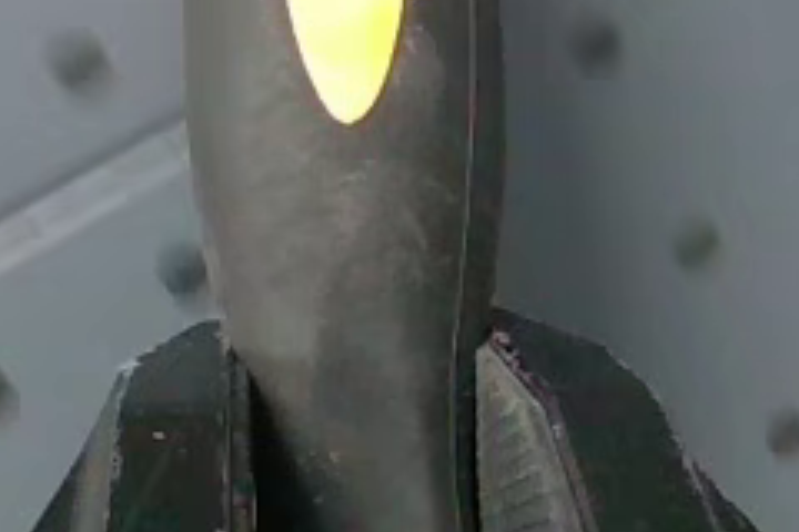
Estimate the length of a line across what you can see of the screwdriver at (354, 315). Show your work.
Actual size: about 1.8 cm
Edges: (223, 322), (486, 310)
Size in the image = sqrt((486 - 223)^2 + (322 - 310)^2) = 263 px
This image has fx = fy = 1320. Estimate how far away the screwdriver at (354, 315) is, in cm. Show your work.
Distance from the camera = focal length * actual size / size in the image = 1320 * 1.8 / 263 = 9.0 cm
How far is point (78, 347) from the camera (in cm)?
13.8
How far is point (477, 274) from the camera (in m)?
0.09
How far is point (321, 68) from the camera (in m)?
0.09
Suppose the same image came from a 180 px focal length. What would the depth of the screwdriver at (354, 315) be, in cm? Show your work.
Distance from the camera = focal length * actual size / size in the image = 180 * 1.8 / 263 = 1.2 cm
